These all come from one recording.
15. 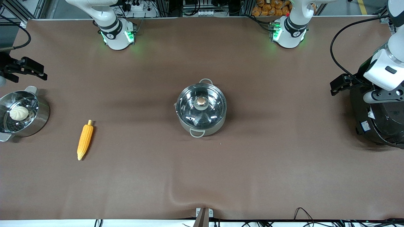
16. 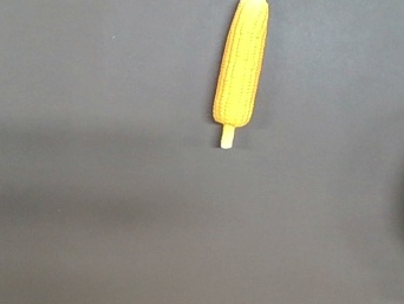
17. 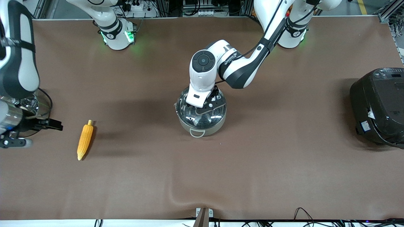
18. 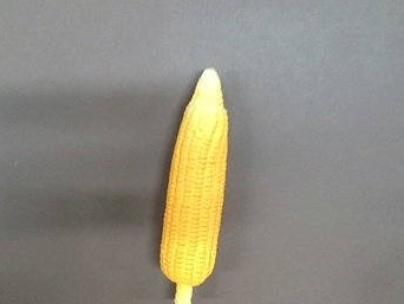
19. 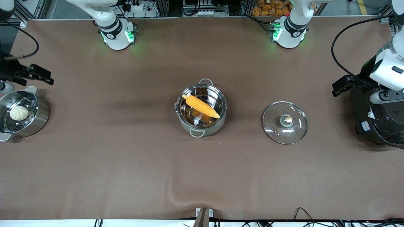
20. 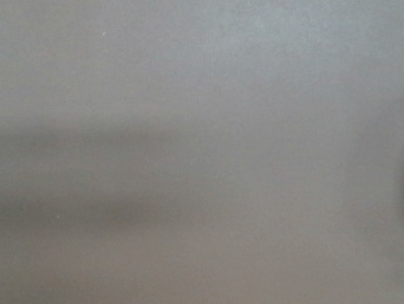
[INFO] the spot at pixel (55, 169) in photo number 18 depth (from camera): 40.4 centimeters.
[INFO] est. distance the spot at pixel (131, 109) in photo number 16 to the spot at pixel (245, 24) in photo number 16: 17.5 centimeters.
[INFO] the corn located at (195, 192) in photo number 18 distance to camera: 37.1 centimeters.
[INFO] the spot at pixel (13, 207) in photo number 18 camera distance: 40.8 centimeters.
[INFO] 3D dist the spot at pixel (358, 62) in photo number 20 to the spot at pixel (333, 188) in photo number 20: 15.9 centimeters.
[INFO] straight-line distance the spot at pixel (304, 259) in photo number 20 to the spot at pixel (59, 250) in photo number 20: 32.2 centimeters.
